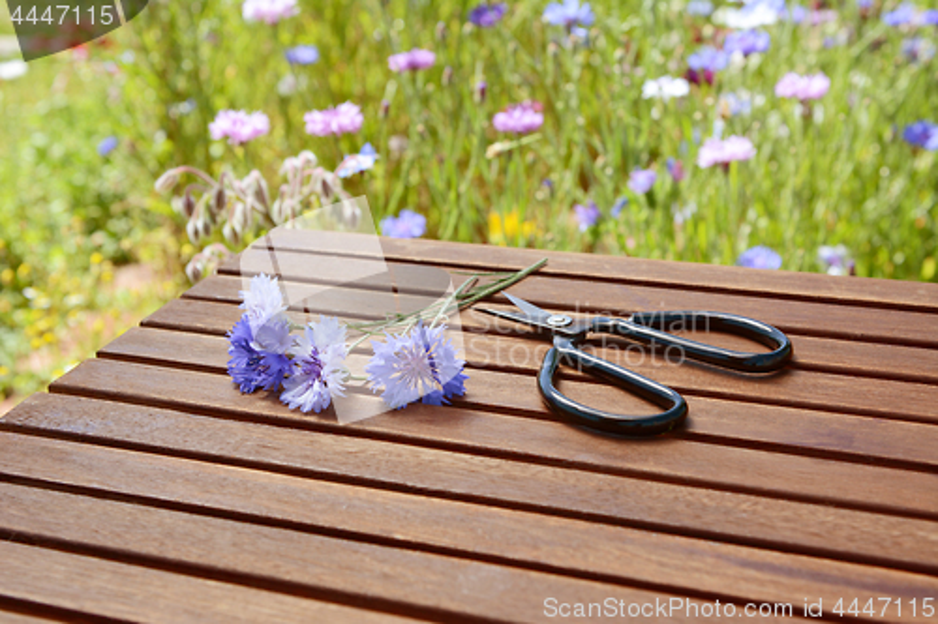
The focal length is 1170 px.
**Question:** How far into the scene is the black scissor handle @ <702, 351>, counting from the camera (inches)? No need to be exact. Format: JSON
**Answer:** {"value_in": 23}

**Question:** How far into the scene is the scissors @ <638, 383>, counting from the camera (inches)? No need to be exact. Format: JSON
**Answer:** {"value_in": 22}

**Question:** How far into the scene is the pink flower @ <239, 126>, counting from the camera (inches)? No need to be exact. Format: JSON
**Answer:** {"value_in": 33}

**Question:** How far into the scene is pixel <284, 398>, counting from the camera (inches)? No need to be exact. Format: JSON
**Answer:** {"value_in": 22}

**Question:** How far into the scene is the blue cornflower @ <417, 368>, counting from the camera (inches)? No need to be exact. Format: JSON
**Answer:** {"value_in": 22}

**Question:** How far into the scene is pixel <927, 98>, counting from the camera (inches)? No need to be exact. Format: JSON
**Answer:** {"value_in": 40}

